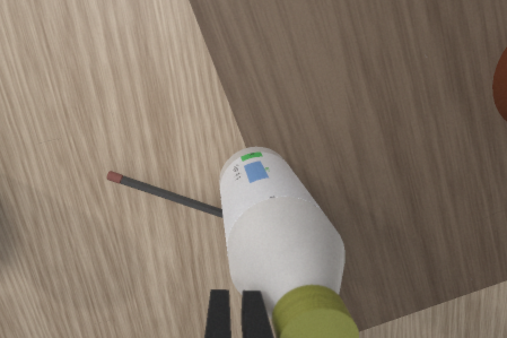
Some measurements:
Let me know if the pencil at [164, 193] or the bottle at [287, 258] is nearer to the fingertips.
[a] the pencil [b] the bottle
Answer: [b]
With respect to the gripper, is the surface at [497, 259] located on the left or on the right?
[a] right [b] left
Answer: [a]
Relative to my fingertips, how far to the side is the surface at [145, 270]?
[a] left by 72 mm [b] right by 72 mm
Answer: [a]
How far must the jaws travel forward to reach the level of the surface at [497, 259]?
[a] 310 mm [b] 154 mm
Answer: [b]
